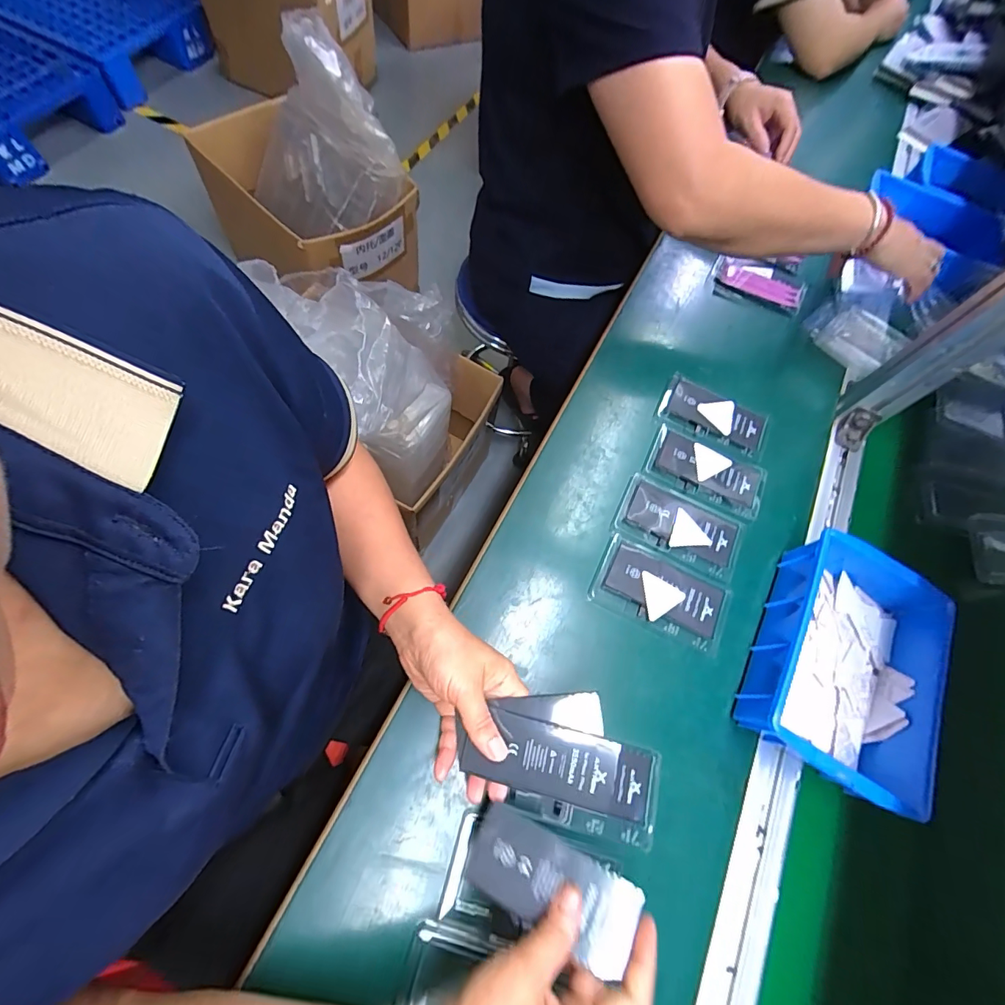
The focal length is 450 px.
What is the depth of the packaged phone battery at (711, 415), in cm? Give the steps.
Edge pixels: (664, 393), (762, 436)
Actual size ≈ 12.5 cm
Size in pixels = √((762 − 664)² + (436 − 393)²) = 107 px
Depth = focal length × actual size ÷ size in pixels = 450 × 12.5 ÷ 107 = 52.6 cm
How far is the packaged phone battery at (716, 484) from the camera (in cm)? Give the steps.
Edge pixels: (655, 446), (760, 497)
Actual size ≈ 13.0 cm
Size in pixels = √((760 − 655)² + (497 − 446)²) = 117 px
Depth = focal length × actual size ÷ size in pixels = 450 × 13.0 ÷ 117 = 50.0 cm
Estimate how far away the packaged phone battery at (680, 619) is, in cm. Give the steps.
Edge pixels: (601, 564), (717, 624)
Actual size ≈ 12.7 cm
Size in pixels = √((717 − 601)² + (624 − 564)²) = 131 px
Depth = focal length × actual size ÷ size in pixels = 450 × 12.7 ÷ 131 = 43.6 cm
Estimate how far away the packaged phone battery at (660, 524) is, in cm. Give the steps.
Edge pixels: (625, 500), (733, 553)
Actual size ≈ 12.6 cm
Size in pixels = √((733 − 625)² + (553 − 500)²) = 120 px
Depth = focal length × actual size ÷ size in pixels = 450 × 12.6 ÷ 120 = 47.2 cm
